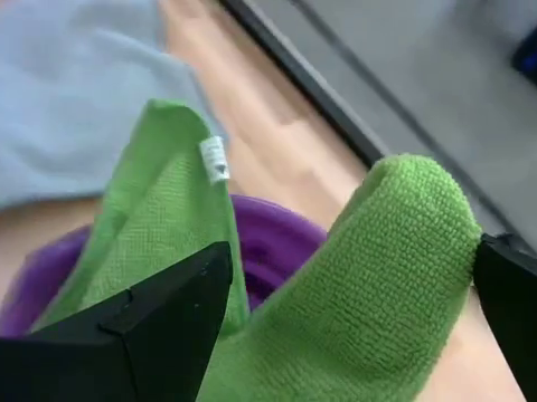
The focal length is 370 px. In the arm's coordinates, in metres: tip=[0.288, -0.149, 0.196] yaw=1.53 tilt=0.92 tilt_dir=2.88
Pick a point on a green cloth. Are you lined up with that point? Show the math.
Green cloth: pixel (399, 241)
Where the gripper would land if it went straight down: (359, 260)
Gap right in the picture: about 0.007 m
Gap up in the picture: about 0.001 m
Picture right, in the arm's axes = (cos(yaw), sin(yaw)) = (cos(1.53), sin(1.53)) = (0.041, 0.999)
Picture up, in the arm's axes = (-sin(yaw), cos(yaw)) = (-0.999, 0.041)
Move = gap right * picture right + gap up * picture up = 0.007 * (0.041, 0.999) + 0.001 * (-0.999, 0.041) = (-0.001, 0.007) m
New position = tip + move = (0.288, -0.149) + (-0.001, 0.007) = (0.287, -0.142) m
Length of the move = sqrt((-0.001)^2 + 0.007^2) = 0.007 m
Lined up (within 0.02 m)? 0.007 < 0.02, so yes
